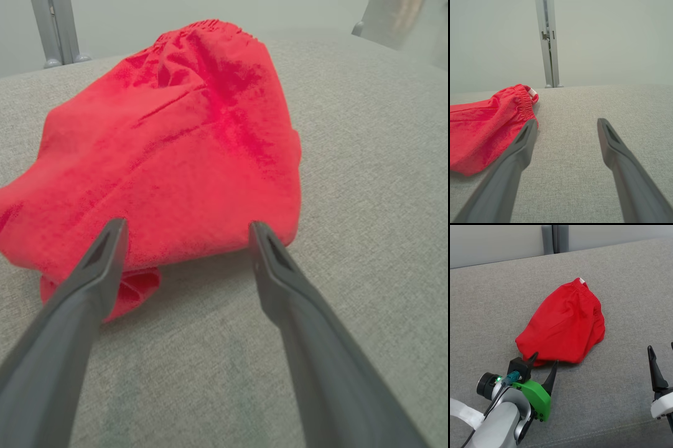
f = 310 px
Operator: how far is it the garment at x=166, y=150 to the spot at pixel x=121, y=140
Report lengths in mm.
Robot: 21 millimeters
Operator: Any idea how far the spot at pixel x=28, y=40 is from the spot at pixel x=168, y=189 in mm?
Robot: 646 millimeters
Operator: What distance is the spot at pixel x=5, y=263 from the camera at in mm?
Robot: 149 millimeters
Operator: Length of the straight line joining the spot at pixel x=5, y=263 and the spot at pixel x=444, y=186 in mm?
Robot: 330 millimeters
Operator: Camera distance of the garment at x=166, y=150 in mm?
Robot: 139 millimeters
Operator: What distance is the spot at pixel x=121, y=140 from the camera at in mm?
Robot: 130 millimeters
Operator: Distance of the spot at pixel x=28, y=40 from the lens in mm?
Robot: 536 millimeters
Operator: What is the depth value of the spot at pixel x=168, y=189 in mm?
Robot: 134 millimeters
